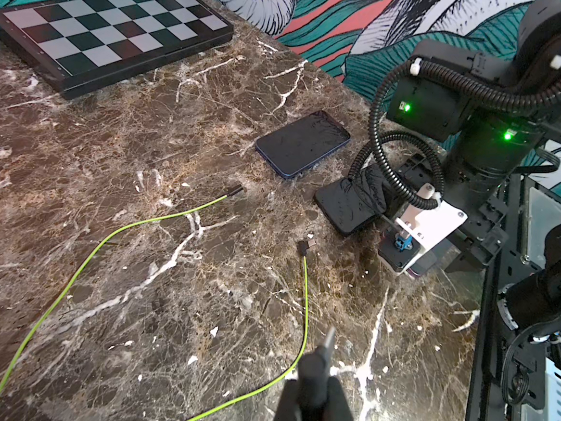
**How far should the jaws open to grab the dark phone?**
7.3 cm.

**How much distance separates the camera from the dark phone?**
46.5 cm.

